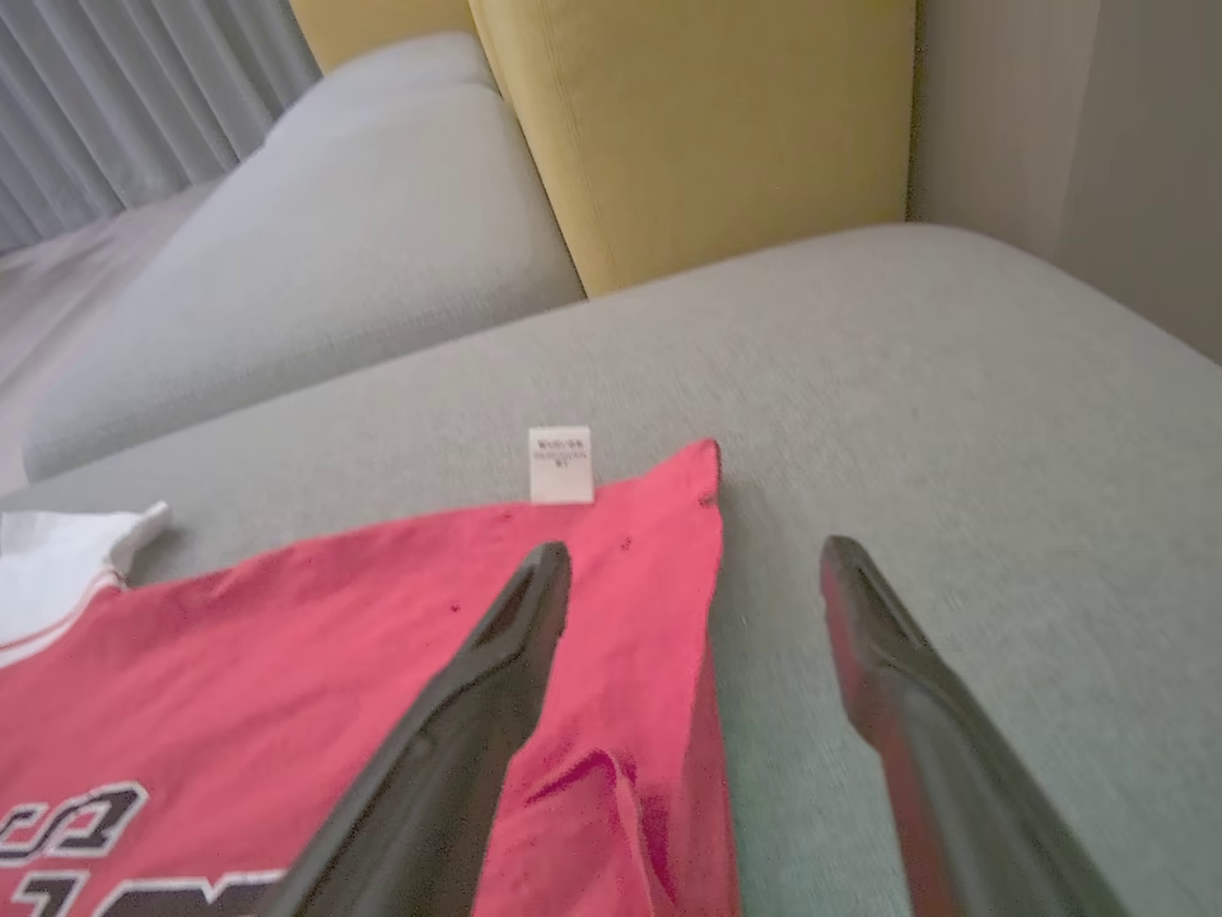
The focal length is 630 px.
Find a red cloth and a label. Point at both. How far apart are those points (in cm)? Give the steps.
Red cloth: at (195, 717), depth ≈ 22.3 cm
Label: at (558, 443), depth ≈ 25.8 cm
Difference across the image ≈ 16.3 cm
Depth difference = 25.8 - 22.3 = 3.5 cm
Distance = √(difference across the image² + depth difference²) = √(16.3² + 3.5²) = 16.7 cm
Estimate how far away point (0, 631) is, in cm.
28.4
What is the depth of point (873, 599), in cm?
9.3
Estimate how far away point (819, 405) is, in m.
0.30
